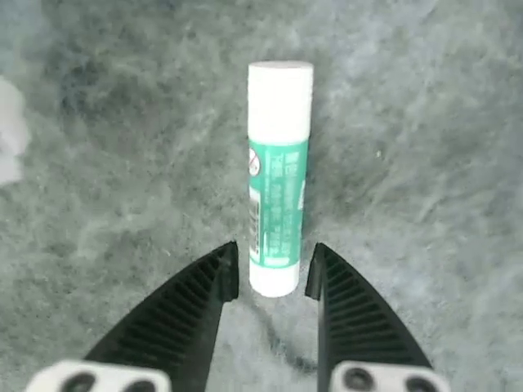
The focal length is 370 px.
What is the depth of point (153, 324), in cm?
9.3
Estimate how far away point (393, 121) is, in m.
0.130
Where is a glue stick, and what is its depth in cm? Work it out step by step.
Location: (279, 163)
Opposite edges: (249, 179), (306, 179)
Size in the image = 306 - 249 = 57 px
Real size: about 2.0 cm
Depth = focal length * real size / size in the image = 370 * 2.0 / 57 = 13.0 cm
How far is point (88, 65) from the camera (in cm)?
12.4
